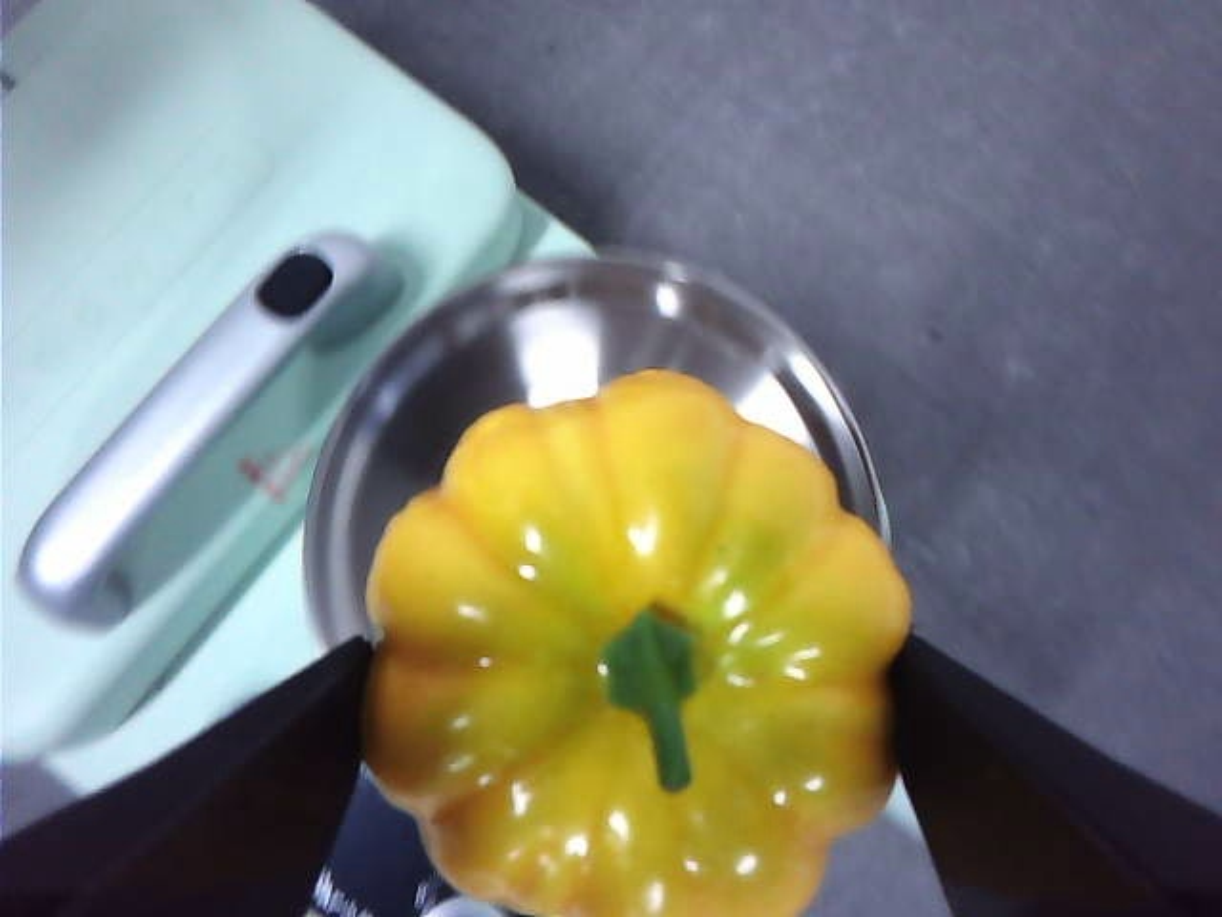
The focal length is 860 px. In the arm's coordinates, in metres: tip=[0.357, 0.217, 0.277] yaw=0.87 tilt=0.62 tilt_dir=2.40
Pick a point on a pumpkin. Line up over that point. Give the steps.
Pumpkin: pixel (638, 639)
Where the gripper would land: (633, 662)
Offset right in the picture ≈ -0.001 m
Offset up in the picture ≈ 0.002 m
Picture right, in the arm's axes = (cos(yaw), sin(yaw)) = (cos(0.87), sin(0.87)) = (0.645, 0.764)
Picture up, in the arm's axes = (-sin(yaw), cos(yaw)) = (-0.764, 0.645)
Move = offset right · picture right + offset up · picture up = -0.001 · (0.645, 0.764) + 0.002 · (-0.764, 0.645) = (-0.002, 0.001) m
New position = tip + move = (0.357, 0.217) + (-0.002, 0.001) = (0.355, 0.218) m
Distance to move = √((-0.002)² + 0.001²) = 0.002 m
Lined up before moving (within 0.02 m)? 0.002 < 0.02, so yes
